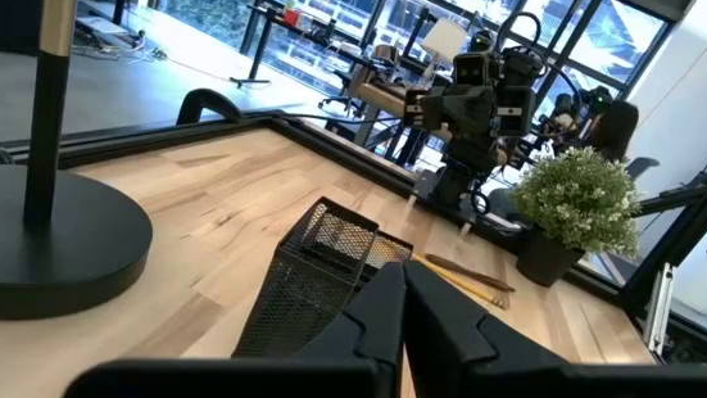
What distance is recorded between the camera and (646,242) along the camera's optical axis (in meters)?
0.680

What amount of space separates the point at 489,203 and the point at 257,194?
17.23 inches

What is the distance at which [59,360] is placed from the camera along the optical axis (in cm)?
24.4

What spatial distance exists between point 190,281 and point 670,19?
4.341 meters

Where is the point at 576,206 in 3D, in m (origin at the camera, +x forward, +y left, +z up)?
(0.577, -0.318, -0.010)

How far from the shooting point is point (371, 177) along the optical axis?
776 mm

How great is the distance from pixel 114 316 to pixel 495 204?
668 millimetres

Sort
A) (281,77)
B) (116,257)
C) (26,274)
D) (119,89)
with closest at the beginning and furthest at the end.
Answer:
(26,274)
(116,257)
(119,89)
(281,77)

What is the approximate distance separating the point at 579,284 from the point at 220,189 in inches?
24.33

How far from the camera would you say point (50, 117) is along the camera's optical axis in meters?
0.268

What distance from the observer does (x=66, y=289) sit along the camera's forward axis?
0.864 ft

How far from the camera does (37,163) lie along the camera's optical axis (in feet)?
0.912

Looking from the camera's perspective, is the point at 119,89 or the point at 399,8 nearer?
the point at 119,89

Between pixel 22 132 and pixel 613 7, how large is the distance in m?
4.313

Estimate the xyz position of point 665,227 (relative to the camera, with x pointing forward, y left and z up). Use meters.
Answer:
(0.666, -0.519, -0.048)

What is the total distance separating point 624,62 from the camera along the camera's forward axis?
11.471 feet

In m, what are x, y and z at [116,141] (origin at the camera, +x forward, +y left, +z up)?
(0.474, 0.266, 0.064)

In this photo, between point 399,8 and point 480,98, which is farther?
point 399,8

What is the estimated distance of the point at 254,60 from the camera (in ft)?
14.394

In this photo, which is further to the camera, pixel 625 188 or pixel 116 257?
pixel 625 188

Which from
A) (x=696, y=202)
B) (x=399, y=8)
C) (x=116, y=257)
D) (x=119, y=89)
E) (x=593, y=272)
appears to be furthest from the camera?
(x=399, y=8)

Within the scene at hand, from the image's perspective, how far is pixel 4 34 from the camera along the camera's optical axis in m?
2.833

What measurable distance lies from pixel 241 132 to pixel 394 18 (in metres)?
3.571
